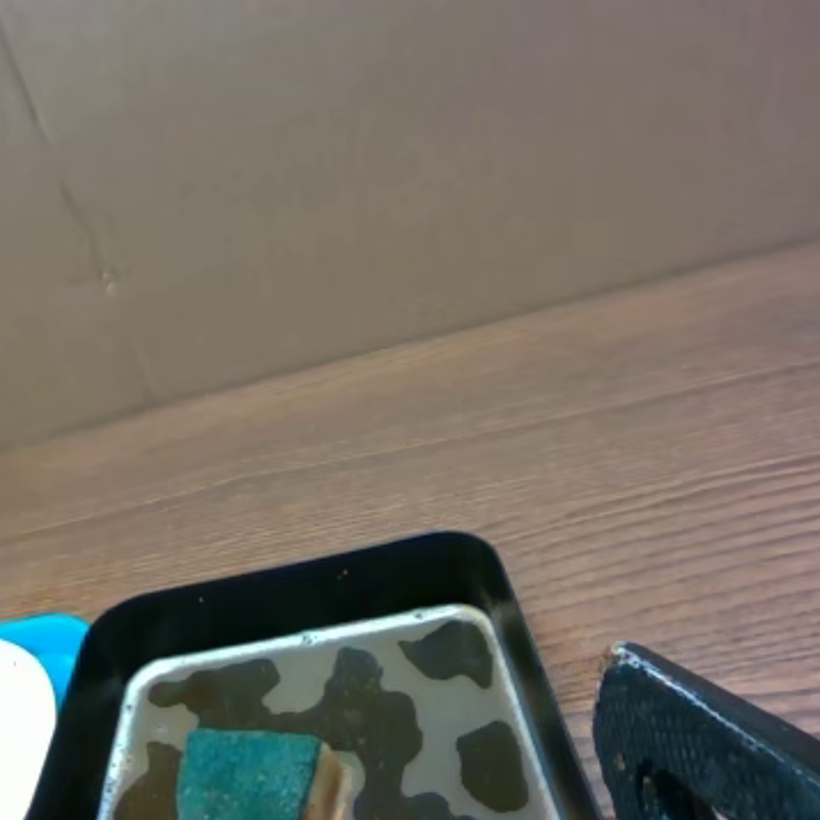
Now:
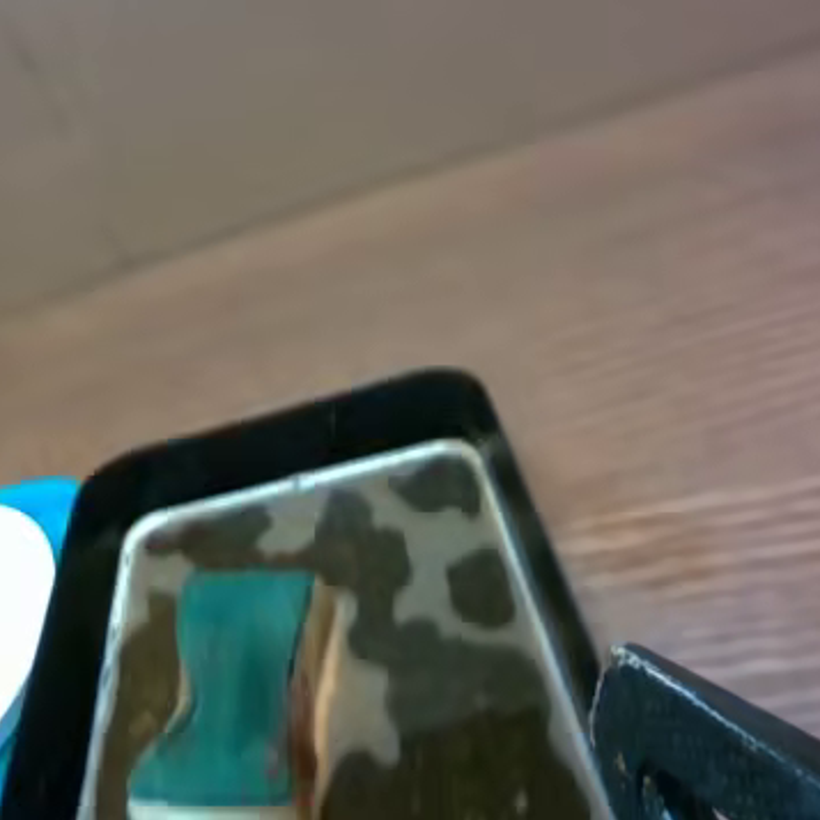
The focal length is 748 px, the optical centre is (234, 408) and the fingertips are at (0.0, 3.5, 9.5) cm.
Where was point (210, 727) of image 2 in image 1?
out of view
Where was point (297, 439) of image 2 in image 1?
[308, 594]
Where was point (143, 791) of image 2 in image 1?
out of view
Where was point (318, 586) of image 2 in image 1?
[324, 751]
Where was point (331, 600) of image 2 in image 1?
[338, 767]
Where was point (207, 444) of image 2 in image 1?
[219, 594]
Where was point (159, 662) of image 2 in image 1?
out of view
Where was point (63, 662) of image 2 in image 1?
[58, 814]
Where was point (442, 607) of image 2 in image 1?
[451, 783]
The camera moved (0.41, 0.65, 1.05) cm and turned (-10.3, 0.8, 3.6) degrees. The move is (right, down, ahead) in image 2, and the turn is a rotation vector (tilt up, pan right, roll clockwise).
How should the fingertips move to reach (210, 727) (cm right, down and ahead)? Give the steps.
Match in image 1: out of view, so can't triangulate
Depth ~ 24.0 cm
Right of the camera = (x - centre x) * depth / focal length = (210 - 234) * 24.0 / 748 = -0.8 cm
Down from the camera = (y - centre y) * depth / focal length = (727 - 408) * 24.0 / 748 = 10.2 cm
Offset = (right, down, depth) - fingertips = (-0.8, 10.2, 24.0) - (0.0, 3.5, 9.5) = (-0.8, 6.7, 14.5) cm
Between the fingers? no
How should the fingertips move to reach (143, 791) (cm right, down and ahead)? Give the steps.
Match in image 1: out of view, so can't triangulate
Depth ~ 23.0 cm
Right of the camera = (x - centre x) * depth / focal length = (143 - 234) * 23.0 / 748 = -2.8 cm
Down from the camera = (y - centre y) * depth / focal length = (791 - 408) * 23.0 / 748 = 11.8 cm
Offset = (right, down, depth) - fingertips = (-2.8, 11.8, 23.0) - (0.0, 3.5, 9.5) = (-2.8, 8.3, 13.5) cm
Between the fingers? no
